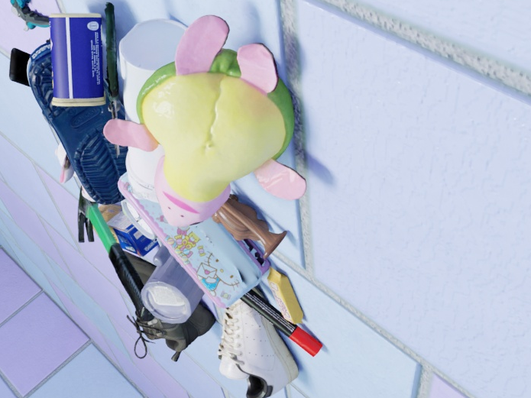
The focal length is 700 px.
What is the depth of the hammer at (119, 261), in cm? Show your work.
Edges: (78, 199), (152, 319)
True size parallel to the image plane: about 23.0 cm
Size in pixels = sqrt((152 - 78)^2 + (319 - 199)^2) = 141 px
Distance from the camera = focal length * true size / size in pixels = 700 * 23.0 / 141 = 114.2 cm
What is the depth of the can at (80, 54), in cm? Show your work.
Edges: (76, 14), (79, 106)
True size parallel to the image plane: about 10.1 cm
Size in pixels = sqrt((79 - 76)^2 + (106 - 14)^2) = 92 px
Distance from the camera = focal length * true size / size in pixels = 700 * 10.1 / 92 = 76.8 cm
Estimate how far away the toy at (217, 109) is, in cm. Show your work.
Edges: (185, 28), (304, 193)
True size parallel to the image plane: about 18.4 cm
Size in pixels = sqrt((304 - 185)^2 + (193 - 28)^2) = 203 px
Distance from the camera = focal length * true size / size in pixels = 700 * 18.4 / 203 = 63.4 cm
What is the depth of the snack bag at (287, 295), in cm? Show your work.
Edges: (271, 267), (297, 324)
True size parallel to the image plane: about 8.0 cm
Size in pixels = sqrt((297 - 271)^2 + (324 - 267)^2) = 63 px
Distance from the camera = focal length * true size / size in pixels = 700 * 8.0 / 63 = 88.9 cm
